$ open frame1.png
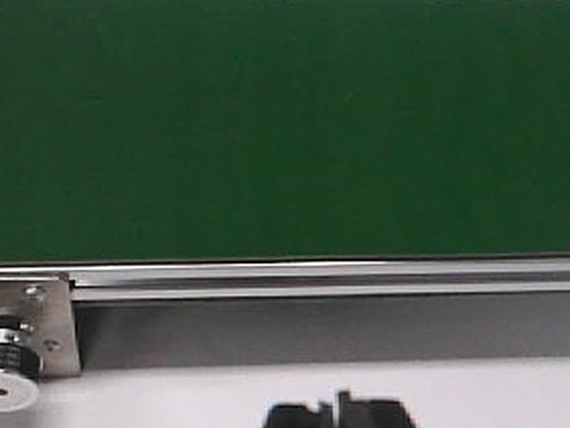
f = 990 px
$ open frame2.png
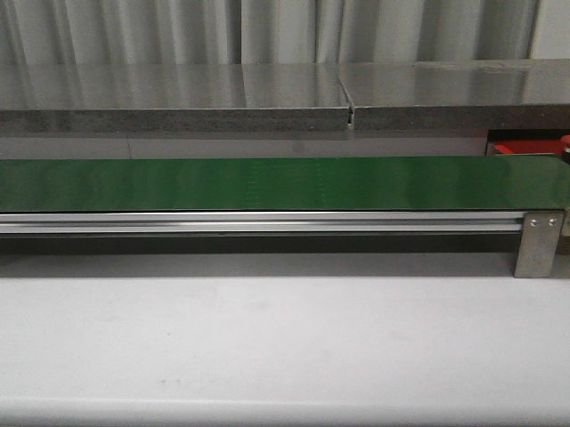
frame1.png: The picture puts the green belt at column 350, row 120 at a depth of 40 centimeters.
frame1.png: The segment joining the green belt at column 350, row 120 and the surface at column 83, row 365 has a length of 15 centimeters.
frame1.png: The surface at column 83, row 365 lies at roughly 40 centimeters from the camera.
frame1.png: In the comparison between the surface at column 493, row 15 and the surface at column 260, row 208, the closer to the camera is the surface at column 260, row 208.
